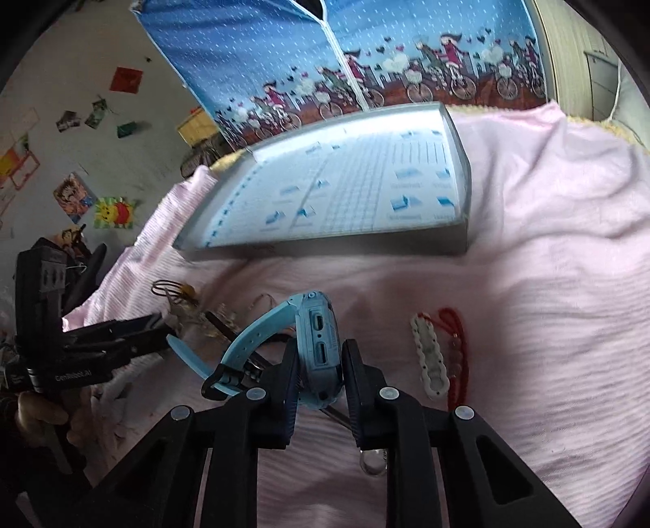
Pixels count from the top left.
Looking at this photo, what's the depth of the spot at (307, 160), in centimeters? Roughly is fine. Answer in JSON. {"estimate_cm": 33}
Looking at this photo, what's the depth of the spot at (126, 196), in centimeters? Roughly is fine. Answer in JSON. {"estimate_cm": 154}
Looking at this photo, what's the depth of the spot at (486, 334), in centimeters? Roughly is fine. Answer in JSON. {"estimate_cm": 12}
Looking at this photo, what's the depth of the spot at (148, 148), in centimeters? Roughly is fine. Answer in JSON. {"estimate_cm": 162}
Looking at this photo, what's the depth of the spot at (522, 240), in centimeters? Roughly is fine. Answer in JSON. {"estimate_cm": 13}
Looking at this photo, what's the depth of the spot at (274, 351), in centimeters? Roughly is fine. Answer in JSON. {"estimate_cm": 17}
